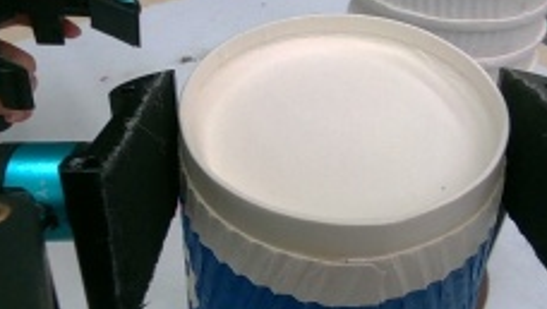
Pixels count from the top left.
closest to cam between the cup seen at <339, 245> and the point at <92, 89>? the cup seen at <339, 245>
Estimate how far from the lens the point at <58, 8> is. 31.8 cm
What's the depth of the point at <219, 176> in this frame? 7.9 cm
